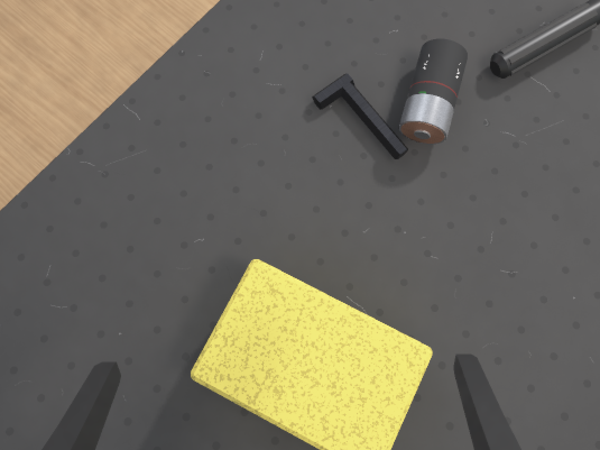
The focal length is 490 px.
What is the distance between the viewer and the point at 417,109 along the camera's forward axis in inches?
9.80

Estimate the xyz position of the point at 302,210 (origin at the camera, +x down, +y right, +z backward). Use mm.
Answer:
(-8, 1, -265)

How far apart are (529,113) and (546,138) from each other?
0.056ft

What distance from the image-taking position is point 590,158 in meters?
0.265

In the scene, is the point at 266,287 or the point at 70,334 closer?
the point at 266,287

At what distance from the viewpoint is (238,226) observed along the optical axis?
10.40 inches

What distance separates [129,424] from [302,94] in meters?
0.195

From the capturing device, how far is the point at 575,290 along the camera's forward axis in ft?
0.819

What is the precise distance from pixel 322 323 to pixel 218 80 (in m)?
0.156

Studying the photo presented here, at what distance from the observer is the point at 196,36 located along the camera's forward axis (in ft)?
0.952

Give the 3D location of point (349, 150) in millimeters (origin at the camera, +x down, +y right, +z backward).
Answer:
(-41, 28, -271)

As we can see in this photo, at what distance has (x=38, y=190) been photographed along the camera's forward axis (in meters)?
0.273

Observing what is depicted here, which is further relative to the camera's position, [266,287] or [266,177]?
[266,177]

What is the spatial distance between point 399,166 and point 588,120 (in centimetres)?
11.1

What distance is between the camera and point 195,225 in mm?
265

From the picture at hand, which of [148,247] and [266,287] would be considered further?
[148,247]

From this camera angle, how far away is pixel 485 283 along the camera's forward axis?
0.828 ft

